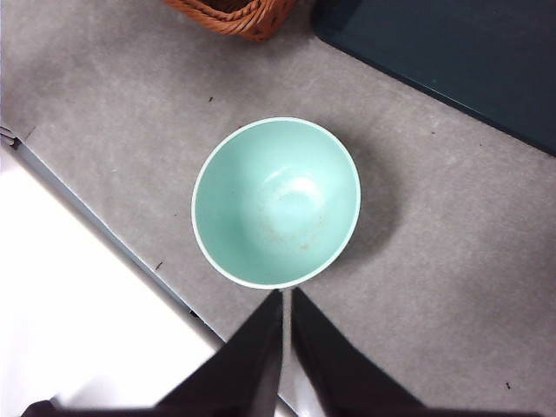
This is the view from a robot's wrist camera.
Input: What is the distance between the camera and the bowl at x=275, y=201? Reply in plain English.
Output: The depth of the bowl at x=275, y=201 is 12.6 in.
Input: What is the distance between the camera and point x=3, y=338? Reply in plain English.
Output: The depth of point x=3, y=338 is 14.5 in.
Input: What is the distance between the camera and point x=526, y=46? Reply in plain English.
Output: The depth of point x=526, y=46 is 11.5 in.
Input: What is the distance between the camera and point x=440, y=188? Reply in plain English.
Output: The depth of point x=440, y=188 is 11.4 in.
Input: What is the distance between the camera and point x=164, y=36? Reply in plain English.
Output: The depth of point x=164, y=36 is 15.8 in.
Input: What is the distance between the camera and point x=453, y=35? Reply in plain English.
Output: The depth of point x=453, y=35 is 12.2 in.
